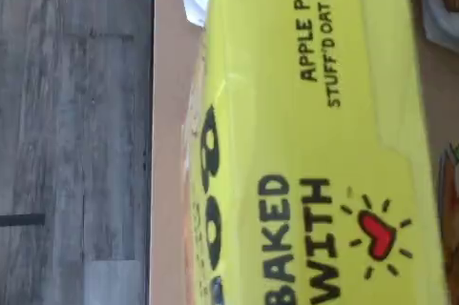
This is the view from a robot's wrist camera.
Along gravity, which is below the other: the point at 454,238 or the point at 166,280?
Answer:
the point at 166,280
